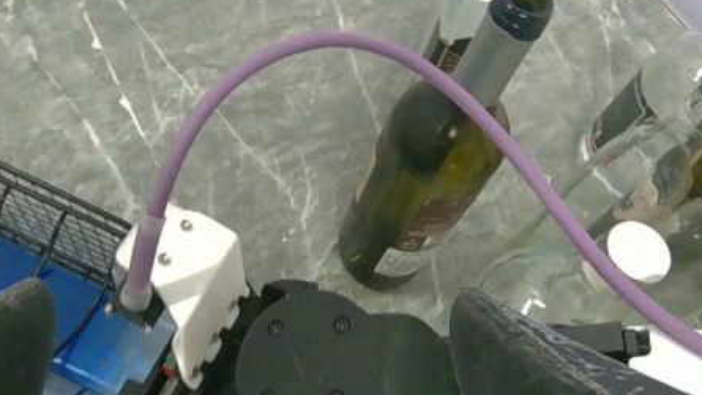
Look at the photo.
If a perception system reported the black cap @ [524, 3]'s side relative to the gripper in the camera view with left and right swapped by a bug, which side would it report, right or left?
left
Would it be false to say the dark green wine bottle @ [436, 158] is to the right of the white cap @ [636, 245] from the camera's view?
yes
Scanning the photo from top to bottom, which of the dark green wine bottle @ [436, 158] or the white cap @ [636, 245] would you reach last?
the white cap
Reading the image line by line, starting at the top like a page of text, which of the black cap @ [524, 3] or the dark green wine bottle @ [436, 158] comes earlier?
the black cap
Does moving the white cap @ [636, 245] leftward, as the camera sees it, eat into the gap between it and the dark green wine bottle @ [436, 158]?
yes
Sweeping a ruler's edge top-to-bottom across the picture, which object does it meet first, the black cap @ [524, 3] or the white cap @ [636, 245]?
the black cap
